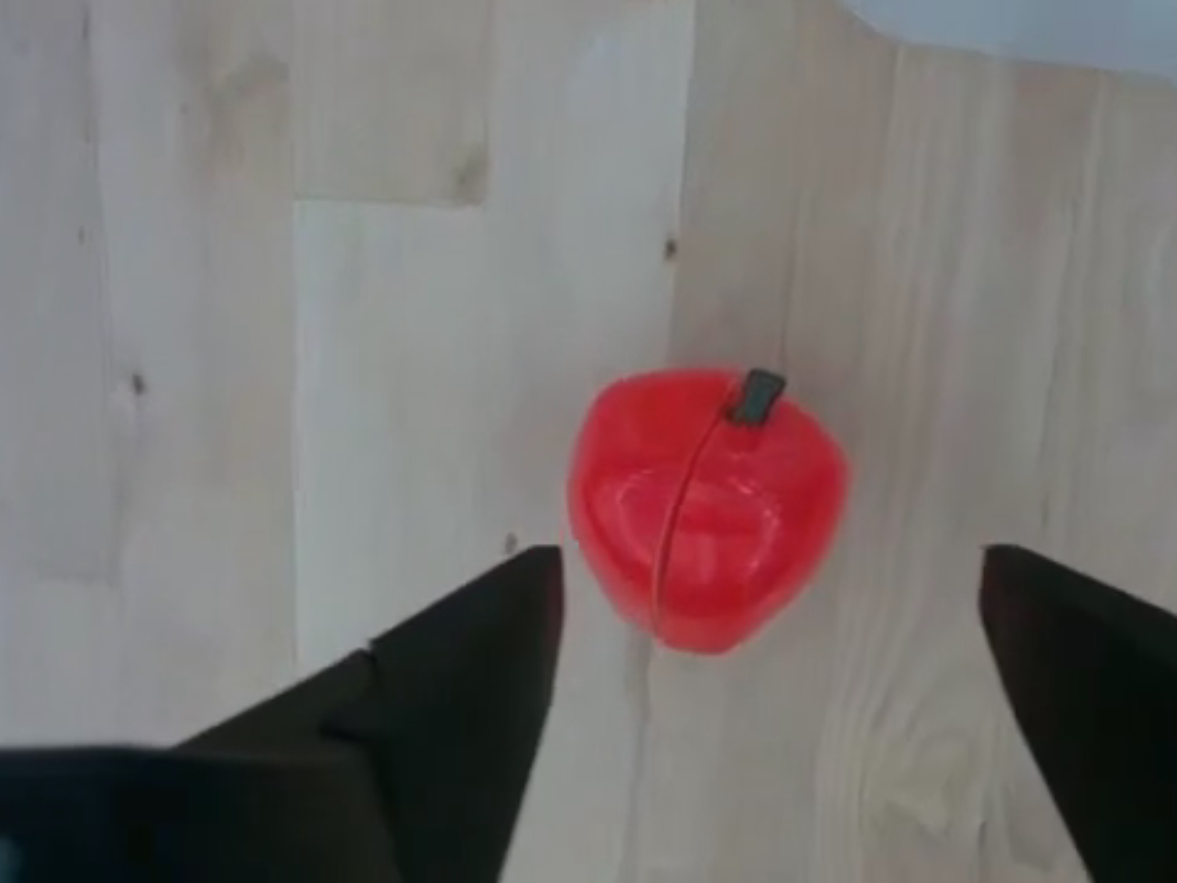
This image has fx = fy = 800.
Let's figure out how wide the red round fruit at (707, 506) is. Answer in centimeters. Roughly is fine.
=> Around 5cm
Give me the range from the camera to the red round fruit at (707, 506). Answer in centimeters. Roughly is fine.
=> Around 15cm
